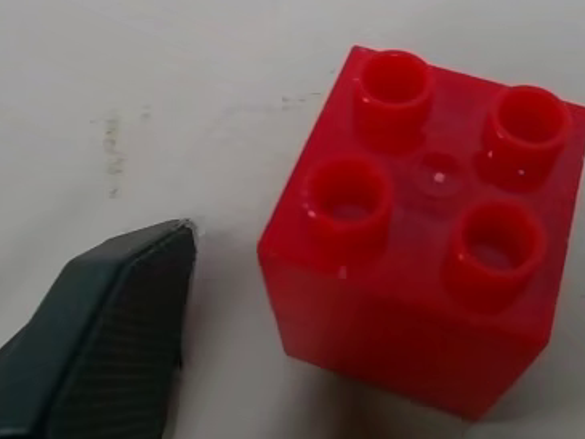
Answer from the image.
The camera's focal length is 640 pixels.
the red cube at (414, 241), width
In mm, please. Something like 32 millimeters.
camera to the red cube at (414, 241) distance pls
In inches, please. It's about 2.8 inches away.
